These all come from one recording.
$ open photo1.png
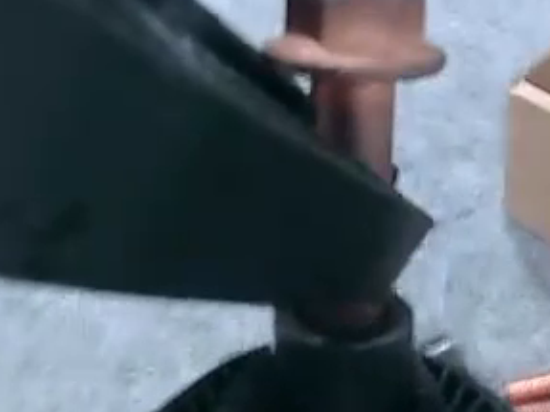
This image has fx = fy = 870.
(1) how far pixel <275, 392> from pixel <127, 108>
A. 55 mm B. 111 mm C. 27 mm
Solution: A. 55 mm
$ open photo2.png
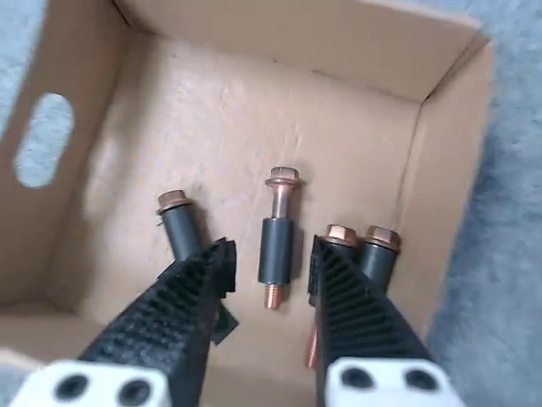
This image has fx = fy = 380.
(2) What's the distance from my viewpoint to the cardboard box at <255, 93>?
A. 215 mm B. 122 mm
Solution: A. 215 mm
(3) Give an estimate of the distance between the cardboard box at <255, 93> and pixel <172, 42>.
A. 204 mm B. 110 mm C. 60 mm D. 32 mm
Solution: C. 60 mm
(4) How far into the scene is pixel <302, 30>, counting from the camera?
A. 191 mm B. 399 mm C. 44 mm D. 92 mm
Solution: A. 191 mm
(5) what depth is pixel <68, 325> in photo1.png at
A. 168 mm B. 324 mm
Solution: B. 324 mm
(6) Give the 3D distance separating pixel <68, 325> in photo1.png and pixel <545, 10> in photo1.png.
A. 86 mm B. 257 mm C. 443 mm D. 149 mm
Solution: B. 257 mm
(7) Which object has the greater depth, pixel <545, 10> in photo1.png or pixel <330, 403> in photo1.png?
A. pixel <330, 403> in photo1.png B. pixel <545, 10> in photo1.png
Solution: B. pixel <545, 10> in photo1.png
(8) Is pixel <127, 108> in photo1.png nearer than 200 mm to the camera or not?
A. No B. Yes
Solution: B. Yes
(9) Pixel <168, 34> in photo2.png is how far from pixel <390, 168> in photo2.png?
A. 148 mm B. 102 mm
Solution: A. 148 mm
